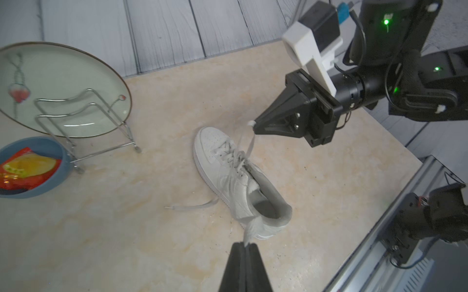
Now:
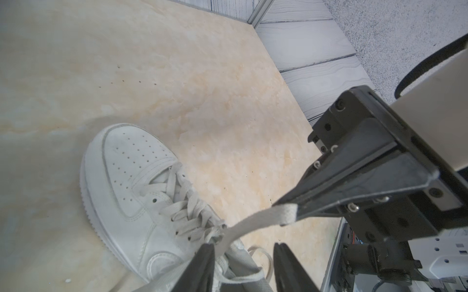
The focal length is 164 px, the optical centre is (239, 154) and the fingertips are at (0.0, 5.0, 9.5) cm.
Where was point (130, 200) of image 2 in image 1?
[212, 156]
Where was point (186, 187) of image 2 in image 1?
[233, 147]
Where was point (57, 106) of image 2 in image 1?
[182, 126]
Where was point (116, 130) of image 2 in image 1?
[204, 129]
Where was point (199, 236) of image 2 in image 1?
[238, 164]
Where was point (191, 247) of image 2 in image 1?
[235, 170]
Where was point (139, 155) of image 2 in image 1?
[213, 138]
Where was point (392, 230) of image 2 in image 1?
[318, 134]
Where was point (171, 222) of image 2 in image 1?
[227, 163]
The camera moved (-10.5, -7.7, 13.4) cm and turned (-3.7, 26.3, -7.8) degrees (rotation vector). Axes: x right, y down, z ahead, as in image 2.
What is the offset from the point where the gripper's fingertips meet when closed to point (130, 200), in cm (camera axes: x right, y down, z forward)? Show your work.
In image 1: (212, 156)
Lens distortion: small
With the camera's turn undone = (212, 156) rotated by (3.7, -26.3, 7.8) degrees = (122, 134)
Shift in y = 134 − 200 = -66 px
Pixels from centre = 134 − 154 = -20 px
Depth = (focal length × move down − pixels from centre × move ahead) ÷ shift = (164 × (-7.7) − (-20) × 13.4) ÷ (-66) = (-1262.8 − (-268)) ÷ (-66) = -994.8 ÷ (-66) = 15.1 cm
Right of the camera ≈ -10.1 cm
Down from the camera ≈ 3.9 cm
Offset = (right, down, depth) − fingertips = (-10.1, 3.9, 15.1) − (0.0, 5.0, 9.5) = (-10.1, -1.1, 5.6) cm
Between the fingers? no
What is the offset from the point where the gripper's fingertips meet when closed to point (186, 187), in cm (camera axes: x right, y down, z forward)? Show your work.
In image 1: (233, 147)
Lens distortion: small
With the camera's turn undone = (233, 147) rotated by (3.7, -26.3, 7.8) degrees = (152, 128)
Shift in y = 128 − 187 = -59 px
Pixels from centre = 128 − 154 = -26 px
Depth = (focal length × move down − pixels from centre × move ahead) ÷ shift = (164 × (-7.7) − (-26) × 13.4) ÷ (-59) = (-1262.8 − (-348.4)) ÷ (-59) = -914.4 ÷ (-59) = 15.5 cm
Right of the camera ≈ -5.0 cm
Down from the camera ≈ 2.9 cm
Offset = (right, down, depth) − fingertips = (-5.0, 2.9, 15.5) − (0.0, 5.0, 9.5) = (-5.0, -2.1, 6.0) cm
Between the fingers? no
